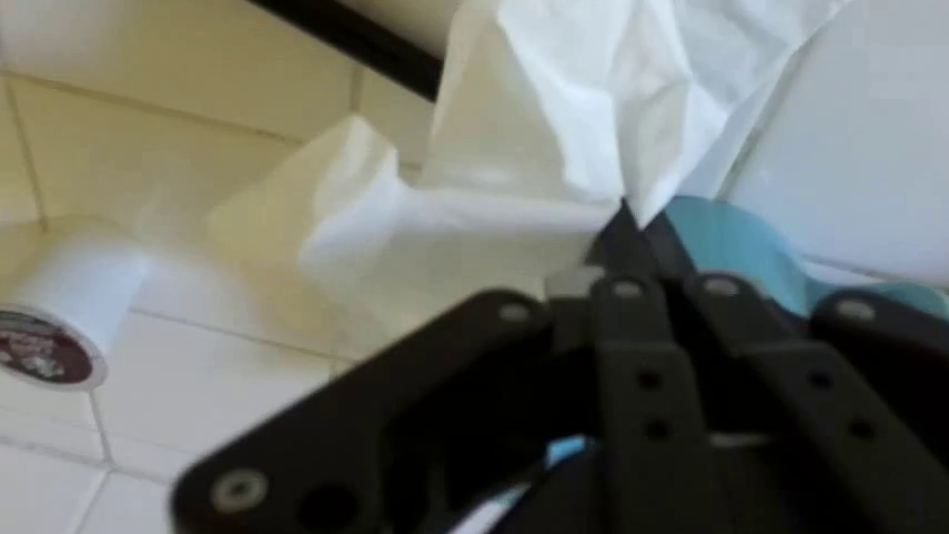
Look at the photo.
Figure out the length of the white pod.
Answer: That's around 60 mm.
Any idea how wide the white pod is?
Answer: It's about 40 mm across.
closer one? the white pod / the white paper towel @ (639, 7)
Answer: The white paper towel is closer.
